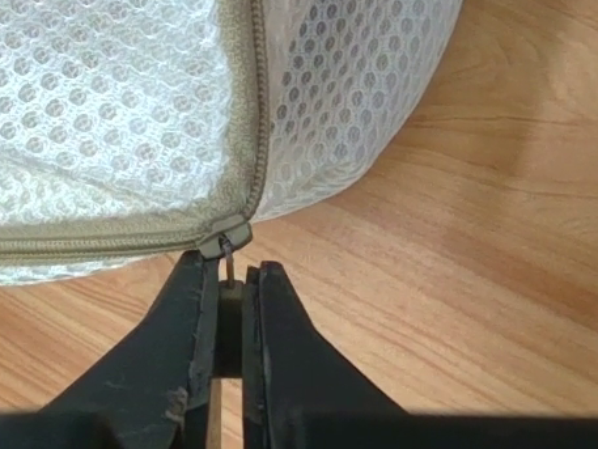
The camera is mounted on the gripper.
How far is the surface at (492,386) located from the surface at (439,195)? 1.9 inches
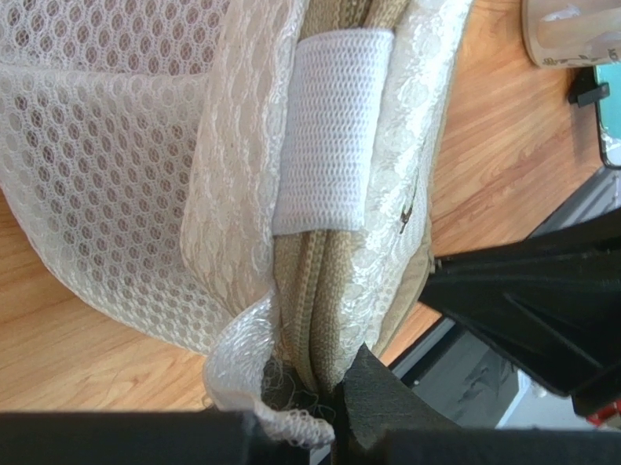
How far is the surface at (393,30) located from the surface at (528,229)? 16.3 inches
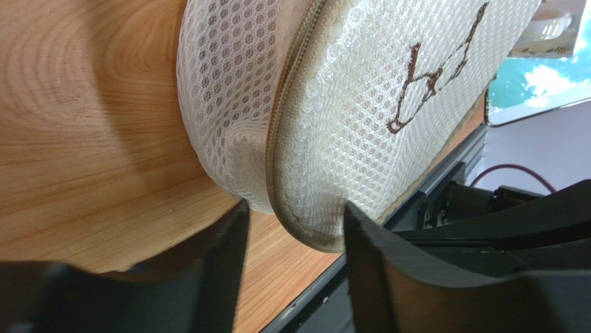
How far is the surface at (534,21) located from the surface at (214,251)? 14.7 inches
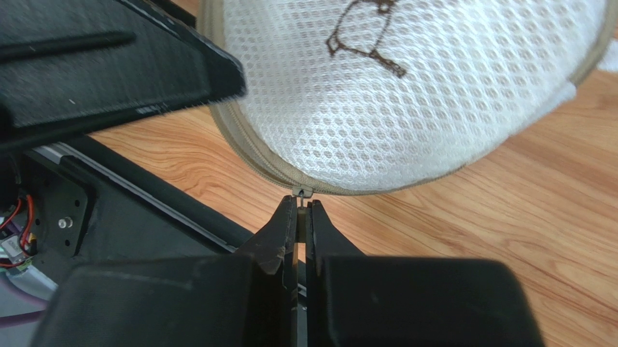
How far is the surface at (254,96) located from the surface at (194,132)? 4.3 inches
